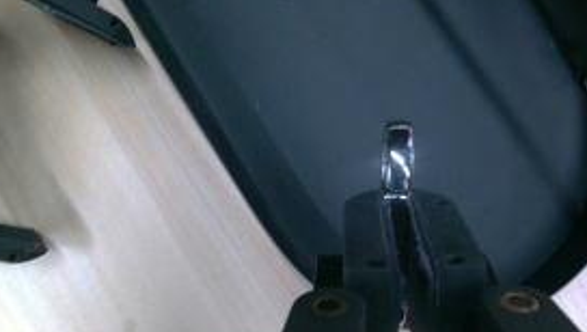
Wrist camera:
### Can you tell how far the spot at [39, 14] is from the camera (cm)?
22.9 centimetres

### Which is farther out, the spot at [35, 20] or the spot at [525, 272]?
The spot at [35, 20]

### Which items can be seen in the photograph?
A dark tray, a small shiny metallic object, a black gripper and two dark objects at the left edge are visible.

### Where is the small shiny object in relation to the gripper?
At the tips of the gripper's jaws

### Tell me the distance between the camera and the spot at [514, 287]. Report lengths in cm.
7.1 centimetres

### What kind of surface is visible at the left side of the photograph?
It is a light-coloured surface with a wood-grain appearance.

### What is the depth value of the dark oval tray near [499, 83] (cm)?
20.2 centimetres

